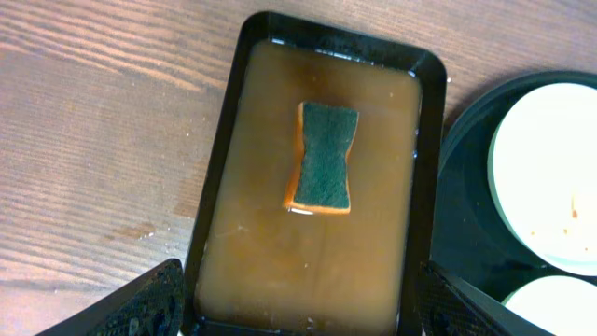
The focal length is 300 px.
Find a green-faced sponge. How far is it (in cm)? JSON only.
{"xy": [318, 194], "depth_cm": 24.7}
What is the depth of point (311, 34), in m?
0.27
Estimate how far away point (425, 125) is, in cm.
28.3
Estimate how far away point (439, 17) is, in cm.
32.7
